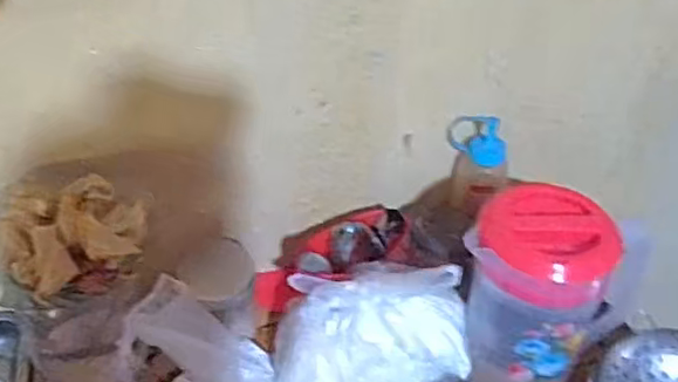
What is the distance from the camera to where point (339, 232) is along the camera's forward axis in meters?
0.847

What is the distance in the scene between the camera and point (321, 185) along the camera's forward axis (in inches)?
33.82

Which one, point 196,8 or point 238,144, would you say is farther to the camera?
point 238,144

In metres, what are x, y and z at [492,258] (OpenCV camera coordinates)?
(0.144, 0.063, 0.679)

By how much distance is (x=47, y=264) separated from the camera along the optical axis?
0.616 metres

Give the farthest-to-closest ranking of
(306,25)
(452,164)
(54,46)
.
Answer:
(452,164) → (306,25) → (54,46)

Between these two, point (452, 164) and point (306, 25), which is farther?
point (452, 164)

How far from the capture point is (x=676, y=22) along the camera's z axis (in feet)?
2.976

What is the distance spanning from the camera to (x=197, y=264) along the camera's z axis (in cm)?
90.4

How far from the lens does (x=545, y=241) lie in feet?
2.180

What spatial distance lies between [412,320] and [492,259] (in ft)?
0.344

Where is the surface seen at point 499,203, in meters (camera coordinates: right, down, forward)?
(0.154, 0.012, 0.691)

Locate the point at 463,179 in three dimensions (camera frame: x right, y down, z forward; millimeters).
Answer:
(160, -15, 923)

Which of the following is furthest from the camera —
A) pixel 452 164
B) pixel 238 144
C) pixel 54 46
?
pixel 452 164

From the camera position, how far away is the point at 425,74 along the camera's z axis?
2.709ft

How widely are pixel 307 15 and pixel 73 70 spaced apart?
24.4 cm

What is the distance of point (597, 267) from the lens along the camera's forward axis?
67.4cm

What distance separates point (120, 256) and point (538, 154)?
0.564 metres

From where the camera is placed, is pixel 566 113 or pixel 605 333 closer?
pixel 605 333

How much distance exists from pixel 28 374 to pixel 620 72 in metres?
0.800

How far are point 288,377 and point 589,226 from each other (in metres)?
0.340

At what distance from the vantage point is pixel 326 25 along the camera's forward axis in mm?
748

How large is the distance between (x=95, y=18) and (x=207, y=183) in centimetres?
26.6
